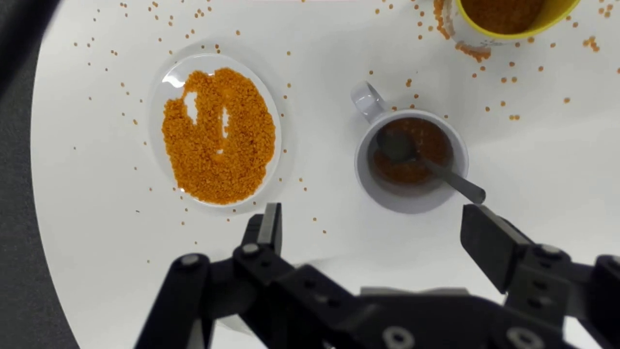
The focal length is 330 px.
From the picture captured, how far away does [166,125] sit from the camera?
1.443 feet

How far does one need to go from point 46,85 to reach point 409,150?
53.4 cm

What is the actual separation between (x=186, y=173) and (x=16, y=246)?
2.022 metres

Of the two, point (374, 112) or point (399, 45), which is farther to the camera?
point (399, 45)

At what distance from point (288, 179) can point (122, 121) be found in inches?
10.21

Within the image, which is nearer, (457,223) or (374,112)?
(374,112)

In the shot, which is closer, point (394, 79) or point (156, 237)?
point (394, 79)

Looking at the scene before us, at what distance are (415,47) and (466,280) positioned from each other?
0.854ft

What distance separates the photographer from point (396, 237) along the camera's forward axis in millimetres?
387

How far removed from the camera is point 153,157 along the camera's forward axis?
468 mm

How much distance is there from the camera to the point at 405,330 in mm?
73

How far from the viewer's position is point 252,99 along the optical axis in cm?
39.2

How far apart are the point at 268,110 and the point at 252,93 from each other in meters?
0.027

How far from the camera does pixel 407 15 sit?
33.5cm

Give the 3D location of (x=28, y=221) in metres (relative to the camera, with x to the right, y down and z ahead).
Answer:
(-1.454, 0.251, 1.744)

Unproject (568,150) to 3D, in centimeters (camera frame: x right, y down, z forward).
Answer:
(25.3, -2.2, 31.8)

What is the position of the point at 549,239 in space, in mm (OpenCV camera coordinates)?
(249, 67, 339)

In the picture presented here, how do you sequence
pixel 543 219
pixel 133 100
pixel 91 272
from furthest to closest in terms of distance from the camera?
1. pixel 91 272
2. pixel 133 100
3. pixel 543 219

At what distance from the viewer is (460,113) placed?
339 mm

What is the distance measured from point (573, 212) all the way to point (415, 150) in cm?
16.2

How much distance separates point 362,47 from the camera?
354mm

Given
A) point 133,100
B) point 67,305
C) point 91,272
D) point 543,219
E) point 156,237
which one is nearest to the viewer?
point 543,219

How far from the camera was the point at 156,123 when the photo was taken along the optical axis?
1.451ft
